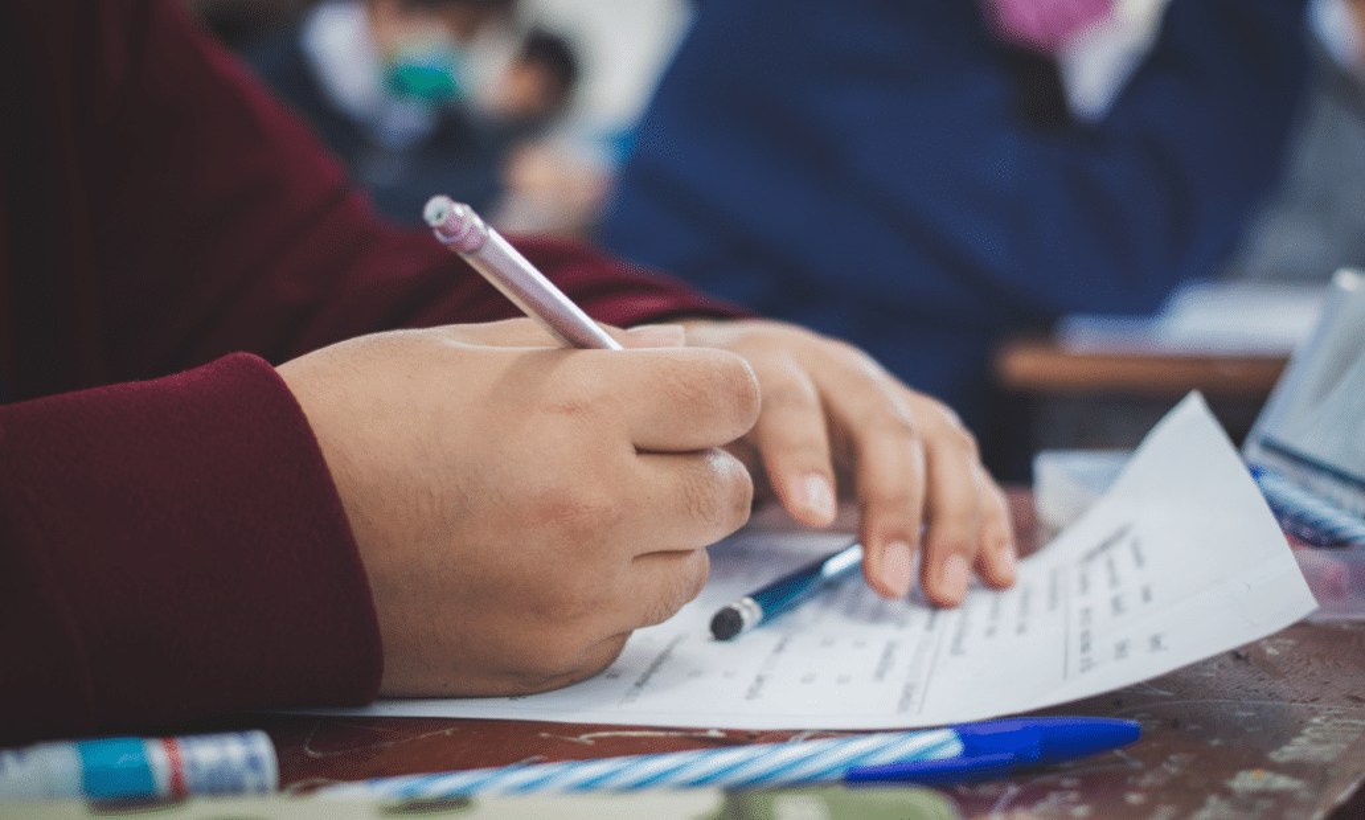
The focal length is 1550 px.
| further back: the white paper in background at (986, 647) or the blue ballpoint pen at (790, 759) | The white paper in background |
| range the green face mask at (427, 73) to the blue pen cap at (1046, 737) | 72.0 in |
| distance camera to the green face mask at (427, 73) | 78.9 in |
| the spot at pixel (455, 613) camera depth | 12.7 in |
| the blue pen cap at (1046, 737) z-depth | 11.3 in |
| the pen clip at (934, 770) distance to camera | 11.1 in |
